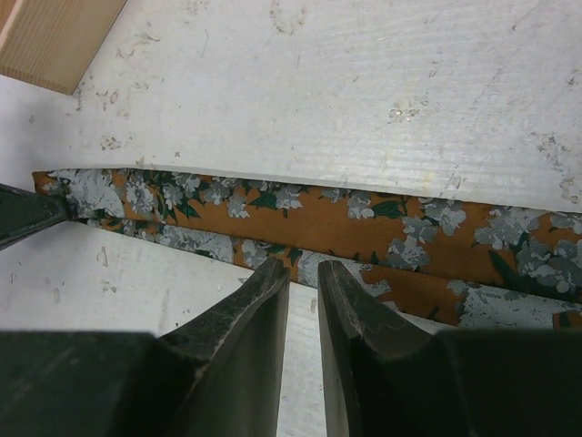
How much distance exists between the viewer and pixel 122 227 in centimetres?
27.1

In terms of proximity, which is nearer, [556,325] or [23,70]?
[556,325]

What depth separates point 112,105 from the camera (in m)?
0.28

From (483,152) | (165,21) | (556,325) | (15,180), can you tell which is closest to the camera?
(556,325)

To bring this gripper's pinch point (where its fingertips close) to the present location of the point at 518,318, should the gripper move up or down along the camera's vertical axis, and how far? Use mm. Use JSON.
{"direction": "down", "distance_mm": 21}

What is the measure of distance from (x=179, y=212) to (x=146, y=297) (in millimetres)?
61

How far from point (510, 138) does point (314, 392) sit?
150 mm

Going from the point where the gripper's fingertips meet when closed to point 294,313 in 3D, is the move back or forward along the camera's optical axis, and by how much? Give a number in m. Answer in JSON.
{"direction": "forward", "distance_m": 0.056}

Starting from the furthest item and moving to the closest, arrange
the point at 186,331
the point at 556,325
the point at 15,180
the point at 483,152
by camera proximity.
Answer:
the point at 15,180, the point at 483,152, the point at 556,325, the point at 186,331

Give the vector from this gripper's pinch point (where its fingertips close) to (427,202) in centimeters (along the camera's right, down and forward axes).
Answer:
(5.6, -2.5, 2.3)

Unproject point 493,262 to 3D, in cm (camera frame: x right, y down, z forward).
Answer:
(8.3, 1.8, 15.7)

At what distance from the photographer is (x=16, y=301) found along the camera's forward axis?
1.083 ft

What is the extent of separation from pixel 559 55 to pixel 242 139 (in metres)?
0.16

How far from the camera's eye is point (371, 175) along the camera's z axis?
0.616 feet

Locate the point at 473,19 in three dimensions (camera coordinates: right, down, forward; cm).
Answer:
(8.0, -8.7, 16.8)

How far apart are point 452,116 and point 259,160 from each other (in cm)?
10.2

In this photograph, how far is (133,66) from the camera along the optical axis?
0.27 metres

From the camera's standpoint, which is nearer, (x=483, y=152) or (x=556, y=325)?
(x=556, y=325)

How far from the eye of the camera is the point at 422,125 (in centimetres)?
17.7

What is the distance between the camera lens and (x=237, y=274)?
0.733ft

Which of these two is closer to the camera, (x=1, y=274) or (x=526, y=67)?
(x=526, y=67)

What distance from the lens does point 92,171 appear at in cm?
28.7

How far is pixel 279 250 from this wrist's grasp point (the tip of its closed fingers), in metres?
0.06

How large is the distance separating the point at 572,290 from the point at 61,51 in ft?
1.08

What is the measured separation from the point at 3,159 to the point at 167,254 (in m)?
0.21

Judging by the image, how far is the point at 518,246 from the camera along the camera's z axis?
153 millimetres

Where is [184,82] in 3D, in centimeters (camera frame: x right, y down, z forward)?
(-6.7, -8.5, 24.9)
